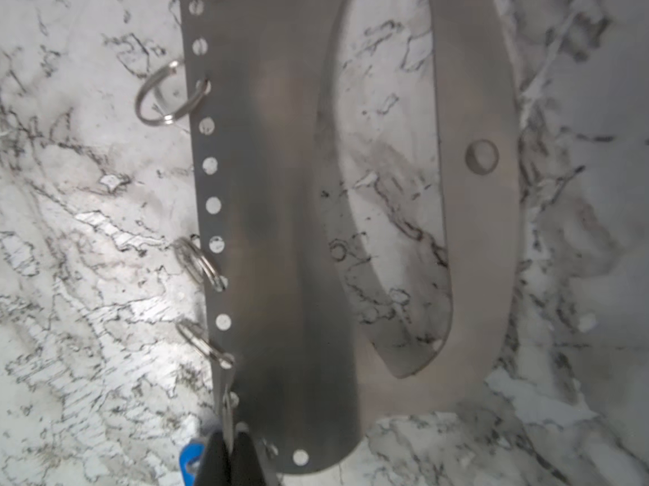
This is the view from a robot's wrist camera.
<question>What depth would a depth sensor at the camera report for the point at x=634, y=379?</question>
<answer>131 mm</answer>
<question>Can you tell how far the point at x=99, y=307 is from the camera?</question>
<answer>116 mm</answer>
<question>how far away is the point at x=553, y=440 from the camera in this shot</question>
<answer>133 mm</answer>
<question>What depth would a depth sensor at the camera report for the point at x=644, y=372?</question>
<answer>131 mm</answer>
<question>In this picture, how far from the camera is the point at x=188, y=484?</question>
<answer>127 mm</answer>
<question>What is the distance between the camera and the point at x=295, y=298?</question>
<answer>118 mm</answer>
